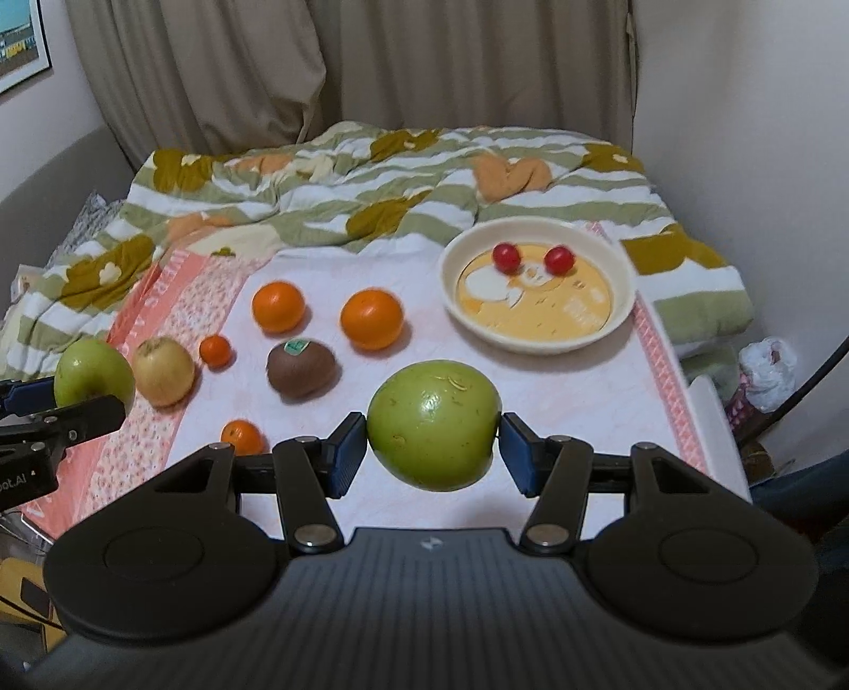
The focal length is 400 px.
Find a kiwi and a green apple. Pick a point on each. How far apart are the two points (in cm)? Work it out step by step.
Kiwi: pixel (302, 365), depth ~ 32.5 cm
Green apple: pixel (431, 425), depth ~ 12.4 cm
Gap across the image ~ 10.9 cm
Depth gap = 32.5 - 12.4 = 20.1 cm
Total distance = sqrt(gap across the image**2 + depth gap**2) = sqrt(10.9**2 + 20.1**2) = 22.9 cm
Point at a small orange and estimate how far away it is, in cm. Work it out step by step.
Pixel: (372, 315)
Opposite edges: (349, 339), (397, 298)
Size in pixels = sqrt((397 - 349)**2 + (339 - 298)**2) = 63 px
Real size ~ 5.7 cm
Depth = focal length * real size / size in pixels = 400 * 5.7 / 63 = 36.2 cm
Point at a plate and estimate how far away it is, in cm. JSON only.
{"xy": [608, 257], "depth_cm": 39.7}
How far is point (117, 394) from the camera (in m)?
0.155
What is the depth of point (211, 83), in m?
1.111
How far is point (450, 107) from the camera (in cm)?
133.7
